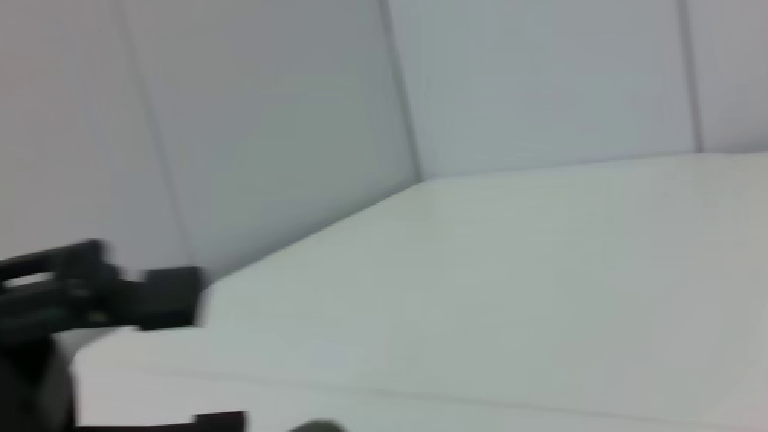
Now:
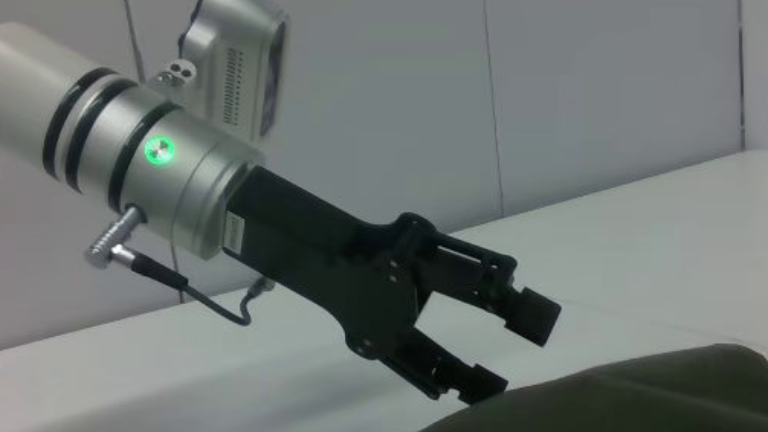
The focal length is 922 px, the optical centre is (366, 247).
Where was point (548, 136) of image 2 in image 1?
[230, 198]
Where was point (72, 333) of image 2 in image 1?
out of view
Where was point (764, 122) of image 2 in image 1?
[430, 151]
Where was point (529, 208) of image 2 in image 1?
[225, 271]
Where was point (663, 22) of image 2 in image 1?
[320, 72]
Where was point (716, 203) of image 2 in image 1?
[392, 239]
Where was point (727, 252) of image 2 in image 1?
[396, 291]
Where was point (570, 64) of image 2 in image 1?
[238, 126]
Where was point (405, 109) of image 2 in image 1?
[69, 197]
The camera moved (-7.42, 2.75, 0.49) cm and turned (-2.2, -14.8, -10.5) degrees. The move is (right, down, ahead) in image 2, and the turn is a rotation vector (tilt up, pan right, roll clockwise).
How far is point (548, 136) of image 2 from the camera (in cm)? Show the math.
Match in image 1: (230, 198)
Lens distortion: small
With the camera's turn undone = (230, 198) rotated by (2.2, 14.8, 10.5) degrees = (483, 161)
Parallax in x = 483 - 548 = -65 px
Pixels from centre = 483 - 366 = 117 px
Depth = (focal length * move right - pixels from centre * move ahead) / parallax = (922 * (-7.42) - 117 * 0.49) / (-65) = (-6841.24 - 57.33) / (-65) = -6898.57 / (-65) = 106.1 cm
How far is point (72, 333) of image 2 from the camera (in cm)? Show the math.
Match in image 1: out of view, so can't triangulate
Depth: about 80.1 cm
